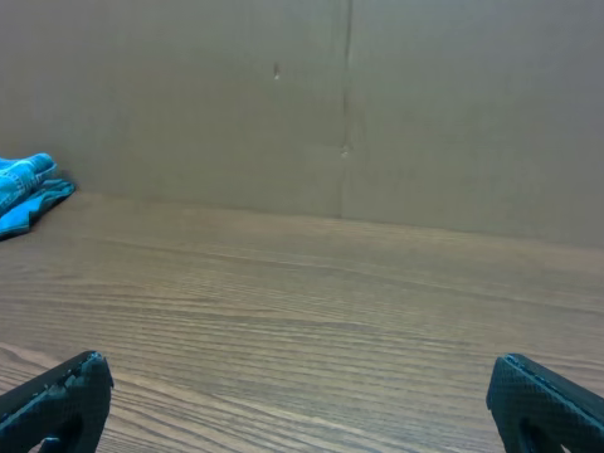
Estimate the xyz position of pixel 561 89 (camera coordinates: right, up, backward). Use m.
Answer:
(0.313, 0.164, -0.488)

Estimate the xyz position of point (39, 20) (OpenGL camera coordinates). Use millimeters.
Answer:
(-413, 324, -631)

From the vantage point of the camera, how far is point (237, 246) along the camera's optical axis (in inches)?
22.25

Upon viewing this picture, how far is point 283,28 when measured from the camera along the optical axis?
1.785 ft

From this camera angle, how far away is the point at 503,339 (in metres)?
0.388

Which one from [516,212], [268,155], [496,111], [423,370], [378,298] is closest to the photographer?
[423,370]

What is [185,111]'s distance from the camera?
2.086ft

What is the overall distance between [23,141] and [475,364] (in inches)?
32.59

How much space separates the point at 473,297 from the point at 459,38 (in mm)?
311

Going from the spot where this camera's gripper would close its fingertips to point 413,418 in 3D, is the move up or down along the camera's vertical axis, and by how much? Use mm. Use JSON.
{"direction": "down", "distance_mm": 110}

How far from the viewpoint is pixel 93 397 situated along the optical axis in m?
0.088

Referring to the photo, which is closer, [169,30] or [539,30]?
[539,30]

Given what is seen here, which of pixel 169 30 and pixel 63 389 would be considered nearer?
pixel 63 389

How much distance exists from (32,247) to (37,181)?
158 mm

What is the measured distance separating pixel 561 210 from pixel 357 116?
0.304m

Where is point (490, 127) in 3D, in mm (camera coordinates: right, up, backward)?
(245, 129, -530)

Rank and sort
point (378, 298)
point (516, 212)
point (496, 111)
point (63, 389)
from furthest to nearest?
point (516, 212) → point (496, 111) → point (378, 298) → point (63, 389)

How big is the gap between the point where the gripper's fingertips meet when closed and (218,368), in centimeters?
28.4

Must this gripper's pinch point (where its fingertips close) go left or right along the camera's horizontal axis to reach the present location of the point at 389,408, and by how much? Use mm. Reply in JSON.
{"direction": "right", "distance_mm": 68}

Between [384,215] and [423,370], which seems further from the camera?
[384,215]

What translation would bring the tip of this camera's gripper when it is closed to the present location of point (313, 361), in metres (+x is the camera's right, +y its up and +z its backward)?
(0.011, -0.085, -0.267)

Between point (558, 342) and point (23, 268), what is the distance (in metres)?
0.608

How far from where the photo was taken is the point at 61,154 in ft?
2.430

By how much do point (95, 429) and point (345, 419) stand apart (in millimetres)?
252

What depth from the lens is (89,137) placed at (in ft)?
2.319

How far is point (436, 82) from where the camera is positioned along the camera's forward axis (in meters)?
0.524

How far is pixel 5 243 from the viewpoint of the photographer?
571 mm
